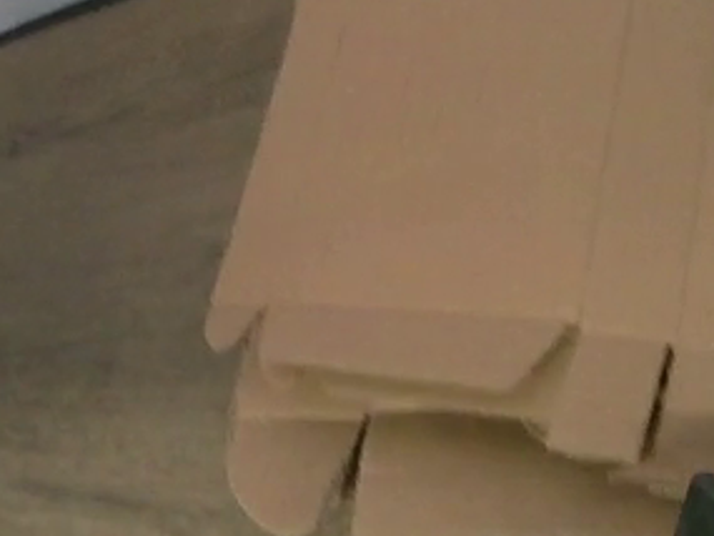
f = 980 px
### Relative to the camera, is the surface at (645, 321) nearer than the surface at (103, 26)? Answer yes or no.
yes

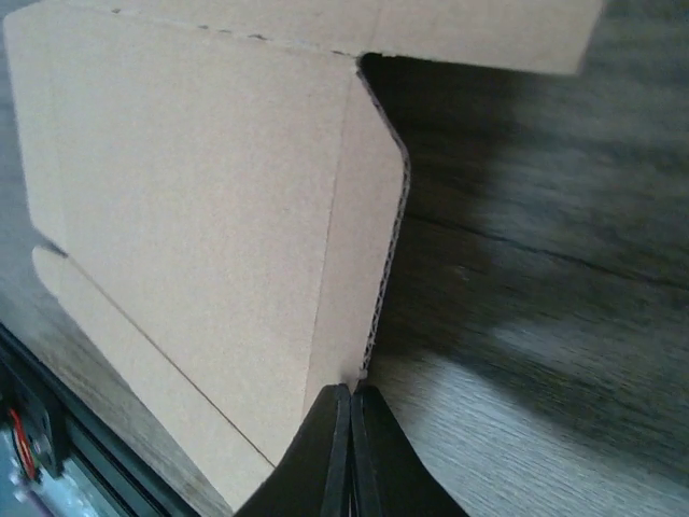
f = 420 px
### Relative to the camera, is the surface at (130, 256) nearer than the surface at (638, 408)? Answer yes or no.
no

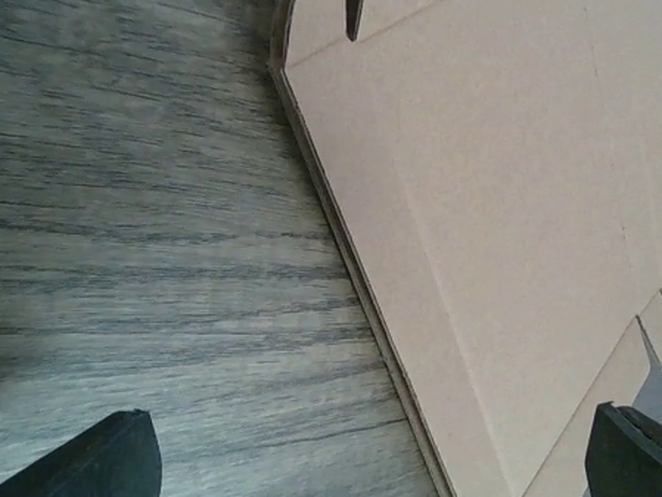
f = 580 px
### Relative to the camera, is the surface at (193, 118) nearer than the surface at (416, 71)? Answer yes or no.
yes

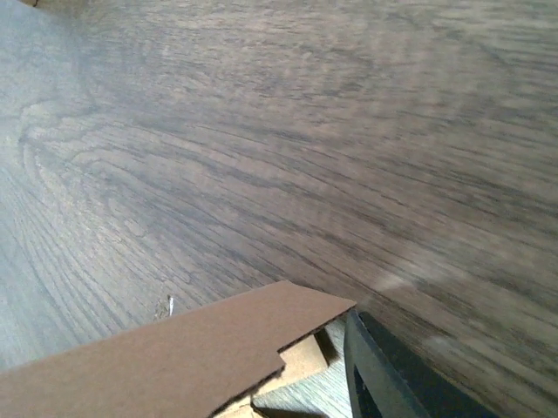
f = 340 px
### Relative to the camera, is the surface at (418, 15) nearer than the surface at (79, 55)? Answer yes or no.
yes

